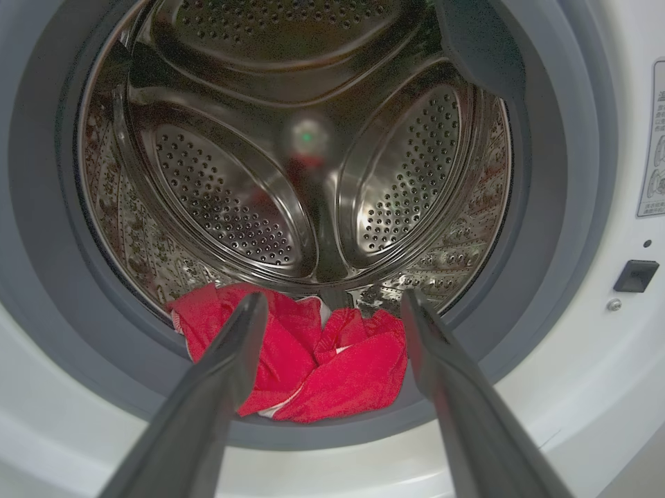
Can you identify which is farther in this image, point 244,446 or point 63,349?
point 244,446

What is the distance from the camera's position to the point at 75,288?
7.94 inches

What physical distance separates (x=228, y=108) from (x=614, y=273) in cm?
46.3

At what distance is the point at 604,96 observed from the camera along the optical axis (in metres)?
0.14

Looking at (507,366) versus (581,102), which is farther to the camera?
(507,366)

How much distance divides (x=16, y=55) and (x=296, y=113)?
368 millimetres

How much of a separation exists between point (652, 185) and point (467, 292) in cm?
12.9

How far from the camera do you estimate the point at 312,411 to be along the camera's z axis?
0.803 feet

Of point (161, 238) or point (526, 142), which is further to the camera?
point (161, 238)

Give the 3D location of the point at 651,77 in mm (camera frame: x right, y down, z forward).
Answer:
(143, -78, 143)

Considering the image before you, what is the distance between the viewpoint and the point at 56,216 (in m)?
0.19

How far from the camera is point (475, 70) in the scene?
18.4 centimetres

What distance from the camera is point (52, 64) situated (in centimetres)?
14.8

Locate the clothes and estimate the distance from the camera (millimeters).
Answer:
[347, 330], 297 millimeters

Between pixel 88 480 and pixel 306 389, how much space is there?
16.8cm

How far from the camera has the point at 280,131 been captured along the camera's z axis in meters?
0.48

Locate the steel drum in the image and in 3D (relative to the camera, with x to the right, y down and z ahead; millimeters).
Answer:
(290, 160), at (-60, -128, 500)

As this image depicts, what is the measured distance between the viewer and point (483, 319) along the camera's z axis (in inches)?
9.03

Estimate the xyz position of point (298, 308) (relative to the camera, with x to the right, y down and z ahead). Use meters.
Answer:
(-0.034, 0.060, 0.340)
